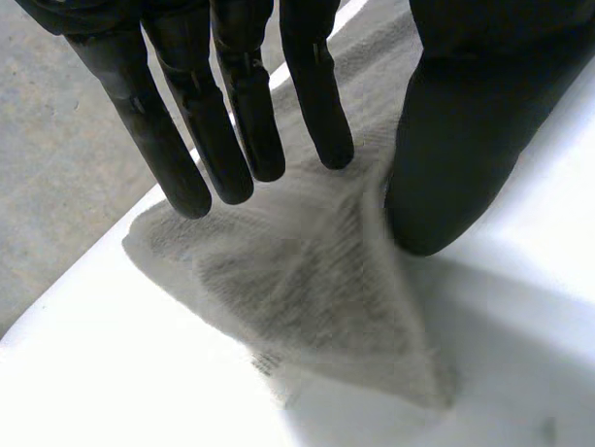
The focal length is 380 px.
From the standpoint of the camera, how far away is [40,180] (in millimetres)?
530

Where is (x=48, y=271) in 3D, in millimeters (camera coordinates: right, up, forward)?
(-365, -71, 557)

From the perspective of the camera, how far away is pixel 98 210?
571 millimetres

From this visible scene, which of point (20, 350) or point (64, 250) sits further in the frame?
point (64, 250)

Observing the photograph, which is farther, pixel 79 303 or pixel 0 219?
pixel 0 219

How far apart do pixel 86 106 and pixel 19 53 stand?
0.303ft

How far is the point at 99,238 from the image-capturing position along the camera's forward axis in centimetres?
58.1

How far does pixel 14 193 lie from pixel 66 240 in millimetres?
90

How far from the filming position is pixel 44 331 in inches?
16.88

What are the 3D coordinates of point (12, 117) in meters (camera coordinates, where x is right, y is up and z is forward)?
(-0.375, 0.140, 0.502)

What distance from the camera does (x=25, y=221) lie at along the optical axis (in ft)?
1.75

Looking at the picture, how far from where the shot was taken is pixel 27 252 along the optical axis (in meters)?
0.54

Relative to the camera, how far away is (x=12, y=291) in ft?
1.78

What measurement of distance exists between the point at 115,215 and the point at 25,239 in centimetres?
12.1

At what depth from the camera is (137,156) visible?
58.1 centimetres

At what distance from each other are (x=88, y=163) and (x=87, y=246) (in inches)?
4.87

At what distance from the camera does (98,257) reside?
1.647 ft

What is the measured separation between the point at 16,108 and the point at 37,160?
0.07 meters

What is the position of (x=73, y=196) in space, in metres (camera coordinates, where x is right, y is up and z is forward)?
(-0.325, 0.039, 0.553)

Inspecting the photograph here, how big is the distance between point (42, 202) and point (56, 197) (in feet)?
0.06
